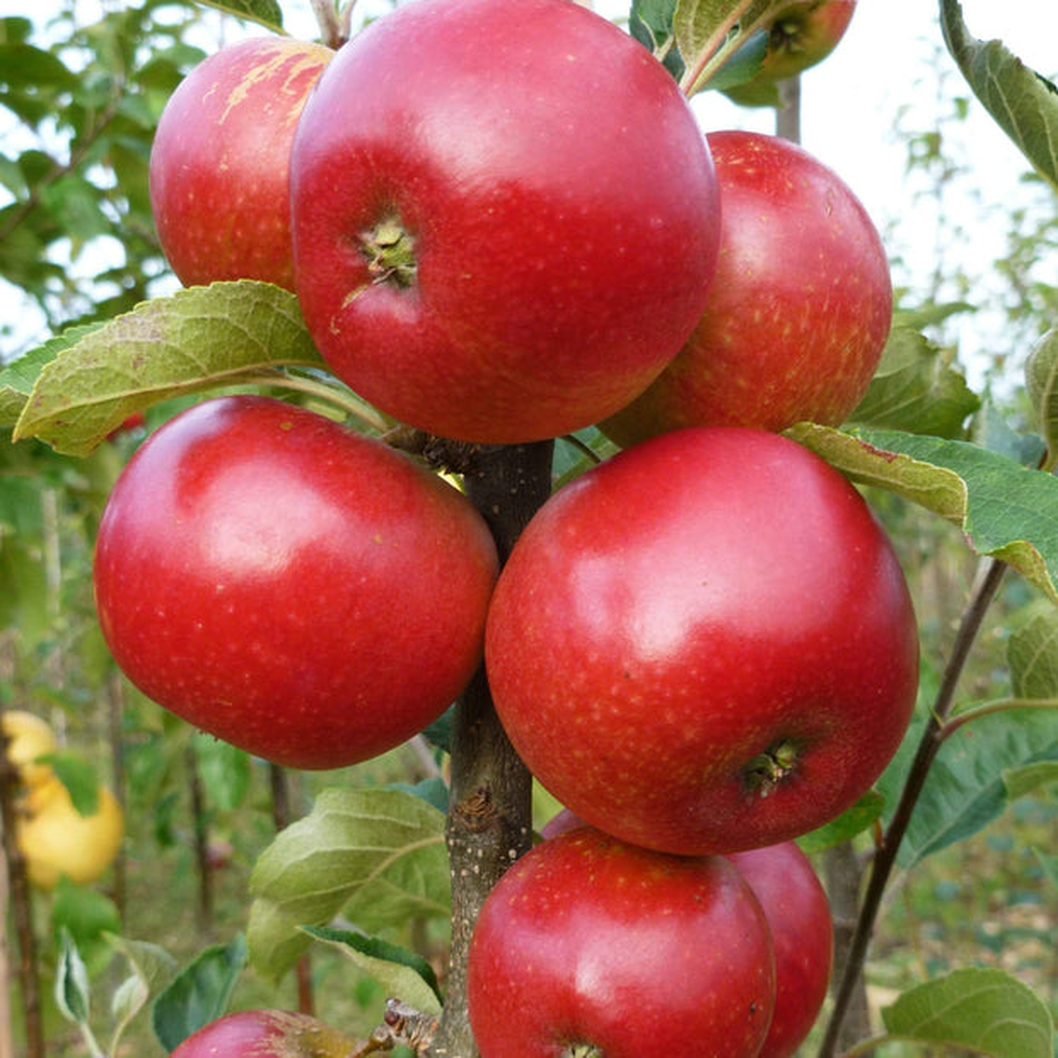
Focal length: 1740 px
(1) Please estimate how far the shaded apple located at (232, 161) lies from the green leaf located at (164, 359).
(1) 83 millimetres
(2) 45 millimetres
Solution: 2
(2) Say which is nearer to the lens: the shaded apple located at (232, 161) or the twig located at (912, 797).
(1) the twig
(2) the shaded apple
Solution: 2
(3) Depth of the apple calyx located at (389, 253) from the viewer?
(1) 172 millimetres
(2) 309 millimetres
Solution: 2
(4) how far apart the point at (241, 570) and the apple calyx located at (389, 253)
(1) 44 millimetres
(2) 67 millimetres
Solution: 2
